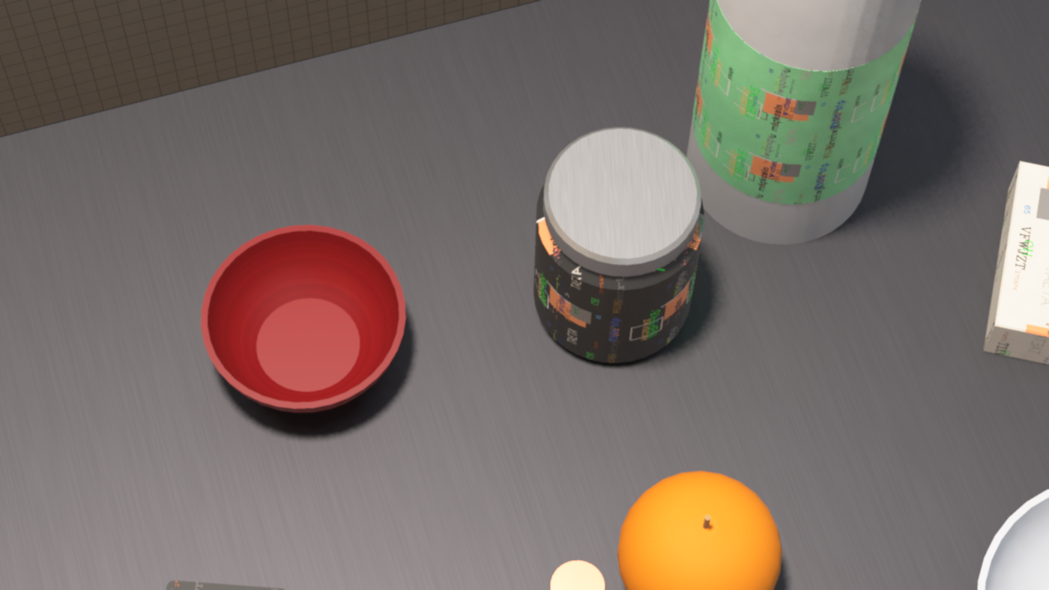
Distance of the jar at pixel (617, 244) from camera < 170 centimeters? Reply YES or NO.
YES

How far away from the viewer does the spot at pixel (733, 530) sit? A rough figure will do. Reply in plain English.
Estimated at 97 centimeters.

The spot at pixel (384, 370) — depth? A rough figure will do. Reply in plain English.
104 centimeters.

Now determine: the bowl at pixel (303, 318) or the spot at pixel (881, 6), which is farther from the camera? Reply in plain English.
The bowl at pixel (303, 318), by depth.

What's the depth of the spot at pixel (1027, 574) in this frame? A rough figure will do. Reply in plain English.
The camera is 102 centimeters from the spot at pixel (1027, 574).

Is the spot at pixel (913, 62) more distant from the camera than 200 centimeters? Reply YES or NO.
NO

